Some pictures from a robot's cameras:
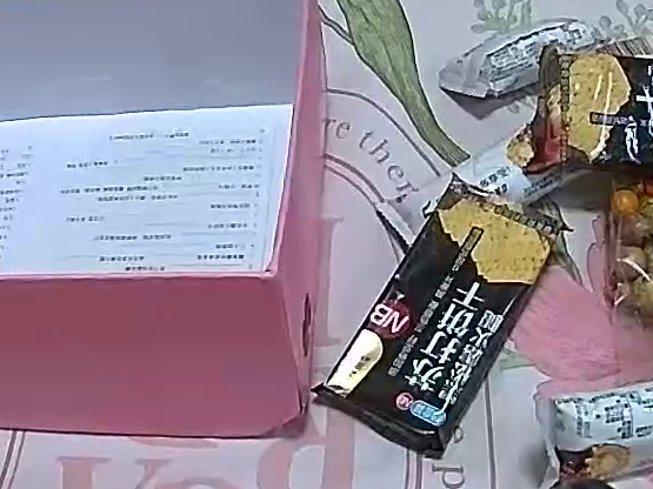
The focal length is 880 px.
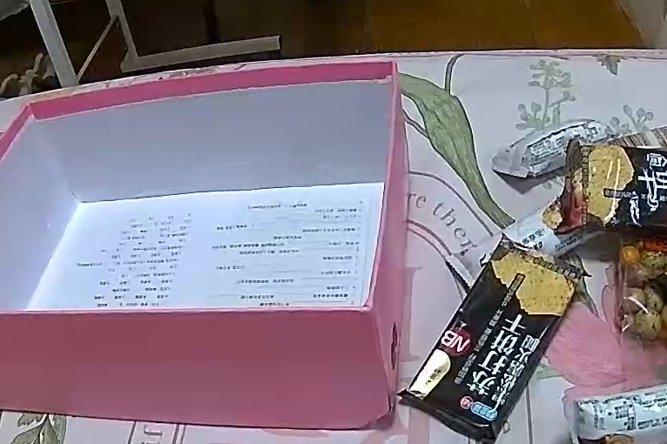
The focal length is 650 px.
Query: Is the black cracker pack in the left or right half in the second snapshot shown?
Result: right
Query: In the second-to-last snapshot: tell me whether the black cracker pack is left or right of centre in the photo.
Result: right
